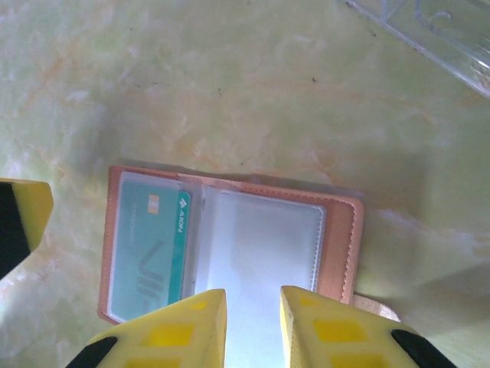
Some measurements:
<question>The teal credit card: how far in front of the fingers, along the direction the hand points? (Unit: inches)</question>
<answer>2.9 inches.</answer>
<question>Looking at the image, is the teal credit card situated on the gripper's left or right?</question>
<answer>Left.</answer>
